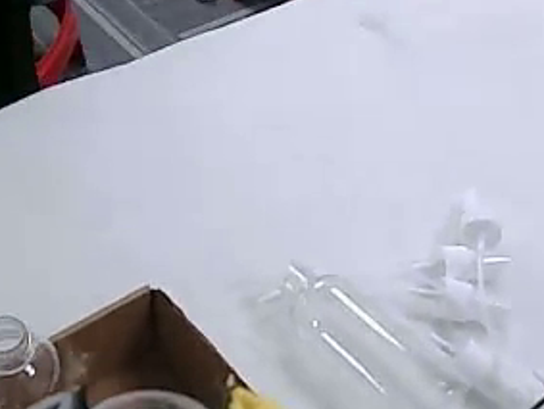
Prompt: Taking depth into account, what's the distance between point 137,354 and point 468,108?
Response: 30.9 cm

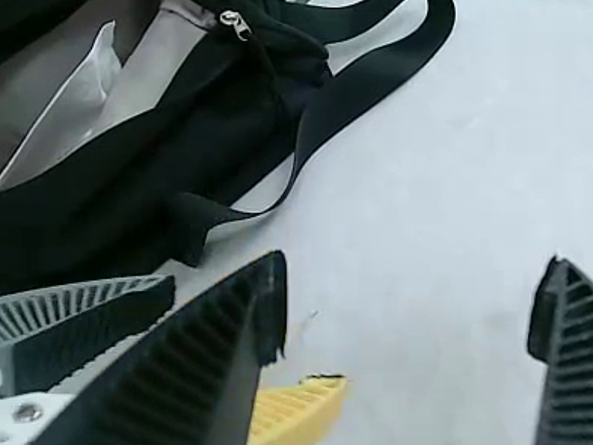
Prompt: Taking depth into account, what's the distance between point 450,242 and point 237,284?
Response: 30.9 cm

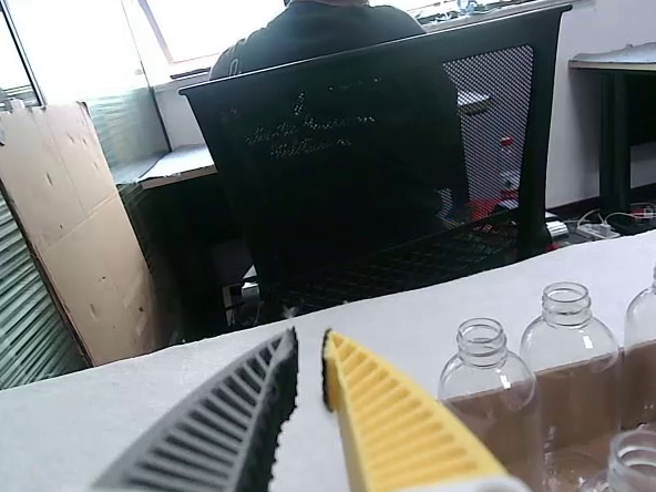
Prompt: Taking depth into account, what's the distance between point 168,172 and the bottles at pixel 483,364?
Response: 133.2 cm

